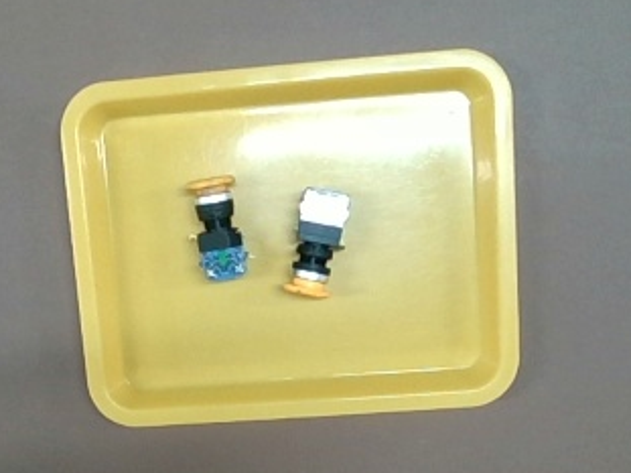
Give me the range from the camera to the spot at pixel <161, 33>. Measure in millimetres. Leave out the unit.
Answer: 615
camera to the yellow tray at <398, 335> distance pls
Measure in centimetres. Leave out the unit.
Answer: 62.6
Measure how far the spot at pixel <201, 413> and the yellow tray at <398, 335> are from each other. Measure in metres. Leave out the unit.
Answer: 0.167
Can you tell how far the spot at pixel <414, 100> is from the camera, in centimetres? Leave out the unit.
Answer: 62.0
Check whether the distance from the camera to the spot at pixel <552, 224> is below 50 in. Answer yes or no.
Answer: yes
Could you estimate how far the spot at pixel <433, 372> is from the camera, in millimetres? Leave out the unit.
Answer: 625
